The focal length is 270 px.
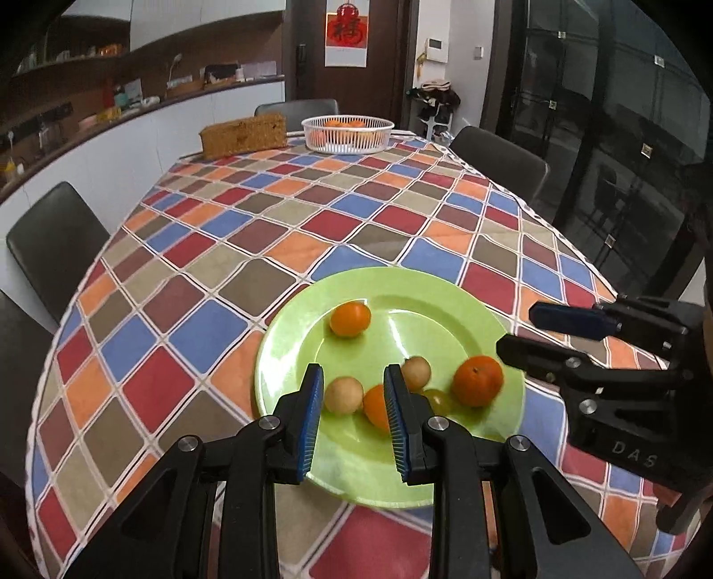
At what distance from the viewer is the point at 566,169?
1.017 meters

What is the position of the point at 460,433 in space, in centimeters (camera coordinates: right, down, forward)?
(3.1, 3.8, 6.9)

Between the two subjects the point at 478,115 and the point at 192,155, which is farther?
the point at 478,115

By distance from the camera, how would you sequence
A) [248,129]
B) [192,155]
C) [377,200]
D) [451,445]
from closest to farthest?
[451,445]
[377,200]
[248,129]
[192,155]

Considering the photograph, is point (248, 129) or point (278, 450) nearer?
point (278, 450)

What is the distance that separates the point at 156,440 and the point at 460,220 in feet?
1.605

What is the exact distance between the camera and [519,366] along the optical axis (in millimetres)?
119

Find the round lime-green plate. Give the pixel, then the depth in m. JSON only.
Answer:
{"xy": [415, 285], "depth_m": 0.272}

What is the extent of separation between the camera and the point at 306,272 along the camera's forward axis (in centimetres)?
30.4

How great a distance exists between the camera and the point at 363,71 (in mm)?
1610

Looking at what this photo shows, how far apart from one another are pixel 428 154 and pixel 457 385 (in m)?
0.714

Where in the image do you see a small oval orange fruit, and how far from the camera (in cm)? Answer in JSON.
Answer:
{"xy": [377, 406], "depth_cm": 17.1}

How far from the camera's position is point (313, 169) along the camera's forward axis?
1.786ft

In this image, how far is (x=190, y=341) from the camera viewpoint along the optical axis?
23.3cm

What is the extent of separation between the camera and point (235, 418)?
18.6 cm

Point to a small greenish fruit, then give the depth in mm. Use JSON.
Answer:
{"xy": [439, 400], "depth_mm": 178}

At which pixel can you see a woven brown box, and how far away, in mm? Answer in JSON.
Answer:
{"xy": [243, 136], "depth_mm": 629}

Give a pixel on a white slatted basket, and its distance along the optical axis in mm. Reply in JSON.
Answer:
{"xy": [348, 134], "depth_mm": 600}

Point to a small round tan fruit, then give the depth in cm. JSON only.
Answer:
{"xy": [343, 395], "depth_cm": 17.7}

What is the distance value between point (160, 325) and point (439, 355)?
0.937ft

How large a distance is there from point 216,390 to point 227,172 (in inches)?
21.95

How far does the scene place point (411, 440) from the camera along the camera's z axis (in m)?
0.071

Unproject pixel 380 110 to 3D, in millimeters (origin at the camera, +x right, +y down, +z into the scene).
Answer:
(228, -1622, 1894)
